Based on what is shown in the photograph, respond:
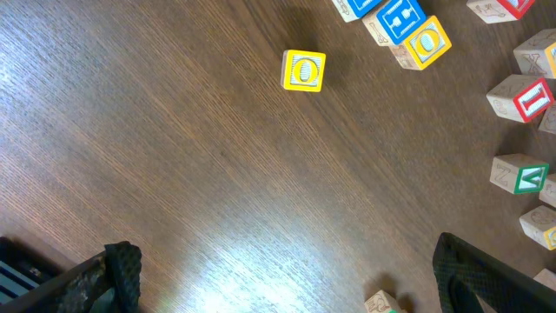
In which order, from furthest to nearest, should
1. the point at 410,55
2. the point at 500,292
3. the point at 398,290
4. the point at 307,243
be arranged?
the point at 398,290 > the point at 307,243 > the point at 410,55 > the point at 500,292

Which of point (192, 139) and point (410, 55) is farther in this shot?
point (192, 139)

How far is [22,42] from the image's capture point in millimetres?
229

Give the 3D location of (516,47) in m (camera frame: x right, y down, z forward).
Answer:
(0.225, -0.103, 0.263)

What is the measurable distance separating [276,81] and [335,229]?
0.568ft

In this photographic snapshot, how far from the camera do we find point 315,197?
0.298 meters

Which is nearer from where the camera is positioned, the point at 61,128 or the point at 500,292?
the point at 500,292

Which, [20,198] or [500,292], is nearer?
[500,292]

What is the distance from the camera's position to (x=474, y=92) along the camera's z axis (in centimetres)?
27.5

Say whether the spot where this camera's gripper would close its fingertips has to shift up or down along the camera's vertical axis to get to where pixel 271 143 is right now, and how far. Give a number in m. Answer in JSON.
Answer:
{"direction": "up", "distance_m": 0.048}

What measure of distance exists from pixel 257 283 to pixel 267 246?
5.2cm

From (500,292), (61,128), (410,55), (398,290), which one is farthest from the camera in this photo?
(398,290)

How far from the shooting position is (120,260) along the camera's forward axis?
79 mm

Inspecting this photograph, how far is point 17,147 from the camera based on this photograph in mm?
256

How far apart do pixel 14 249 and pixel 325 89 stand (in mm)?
355

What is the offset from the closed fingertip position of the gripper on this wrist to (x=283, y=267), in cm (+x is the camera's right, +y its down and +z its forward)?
(0.8, 9.3, 22.9)

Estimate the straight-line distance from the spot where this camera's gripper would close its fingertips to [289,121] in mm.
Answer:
187

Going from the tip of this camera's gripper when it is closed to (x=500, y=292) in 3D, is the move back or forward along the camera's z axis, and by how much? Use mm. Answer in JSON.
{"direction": "back", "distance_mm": 33}

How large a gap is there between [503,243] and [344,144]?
0.247 m

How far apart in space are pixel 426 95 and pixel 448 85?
2.3 centimetres

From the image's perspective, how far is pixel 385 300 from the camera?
1.126 ft

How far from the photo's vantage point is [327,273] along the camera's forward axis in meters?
0.333

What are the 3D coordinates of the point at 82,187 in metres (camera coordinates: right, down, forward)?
(-0.190, 0.029, 0.273)

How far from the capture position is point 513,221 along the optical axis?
0.331 m

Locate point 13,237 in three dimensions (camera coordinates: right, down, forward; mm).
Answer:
(-270, 82, 285)

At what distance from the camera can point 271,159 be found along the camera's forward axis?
0.280 metres
